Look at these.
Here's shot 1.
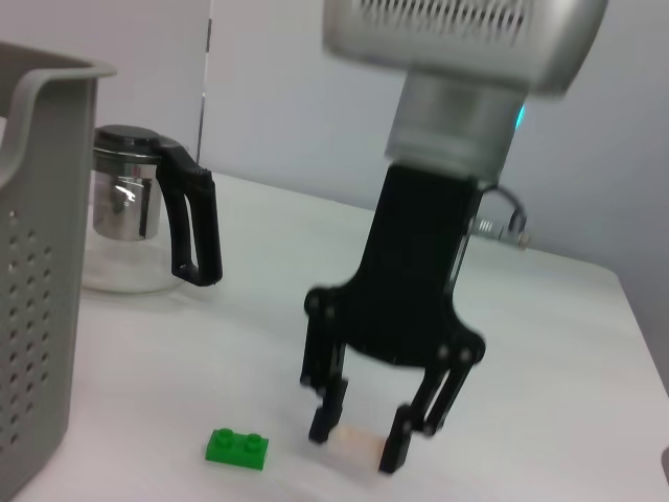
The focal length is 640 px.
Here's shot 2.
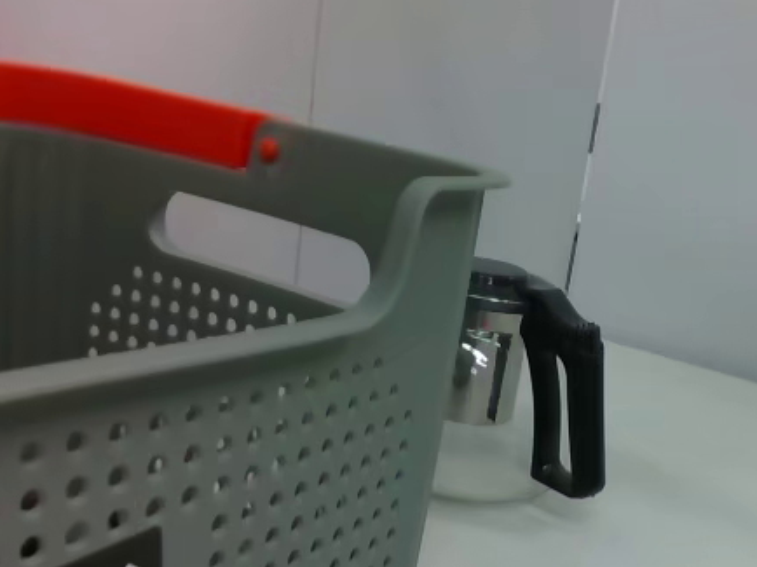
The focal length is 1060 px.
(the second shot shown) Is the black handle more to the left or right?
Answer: Right
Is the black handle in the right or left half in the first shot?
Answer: Left
